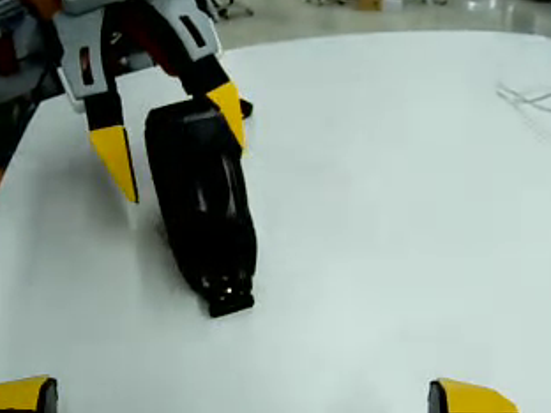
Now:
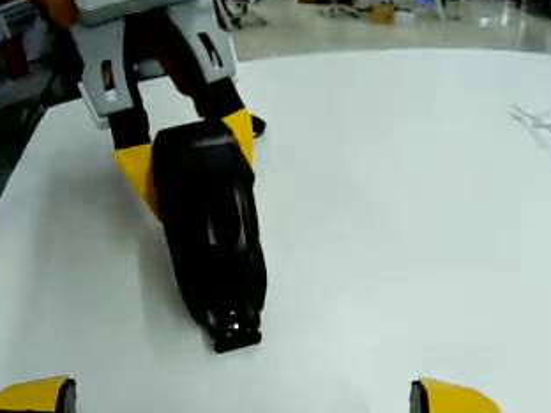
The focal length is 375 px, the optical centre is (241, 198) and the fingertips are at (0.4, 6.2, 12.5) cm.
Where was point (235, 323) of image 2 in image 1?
[228, 288]
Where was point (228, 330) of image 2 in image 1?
[222, 294]
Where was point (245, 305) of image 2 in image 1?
[238, 270]
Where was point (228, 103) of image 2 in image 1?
[213, 79]
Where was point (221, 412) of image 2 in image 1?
[217, 378]
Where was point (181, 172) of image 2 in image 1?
[170, 145]
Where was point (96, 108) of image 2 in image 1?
[73, 92]
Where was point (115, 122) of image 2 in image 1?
[91, 105]
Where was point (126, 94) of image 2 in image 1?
[101, 77]
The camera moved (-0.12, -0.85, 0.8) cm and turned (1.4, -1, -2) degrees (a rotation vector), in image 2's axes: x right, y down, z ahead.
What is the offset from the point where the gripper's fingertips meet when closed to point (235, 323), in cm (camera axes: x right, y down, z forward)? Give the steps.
In image 1: (228, 288)
Lens distortion: too large to triangulate
Depth ≈ 18.1 cm
Right of the camera ≈ -0.3 cm
Down from the camera ≈ 6.3 cm
From the fingertips = (right, down, depth) − fingertips = (-0.3, 6.3, 18.1) − (0.4, 6.2, 12.5) = (-0.7, 0.1, 5.6) cm
Is that point where the fingertips would close? no
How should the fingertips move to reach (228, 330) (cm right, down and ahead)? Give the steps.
In image 1: (222, 294)
Lens distortion: too large to triangulate
Depth ≈ 18.0 cm
Right of the camera ≈ -0.7 cm
Down from the camera ≈ 6.6 cm
From the fingertips = (right, down, depth) − fingertips = (-0.7, 6.6, 18.0) − (0.4, 6.2, 12.5) = (-1.1, 0.4, 5.5) cm
Is that point where the fingertips would close? no
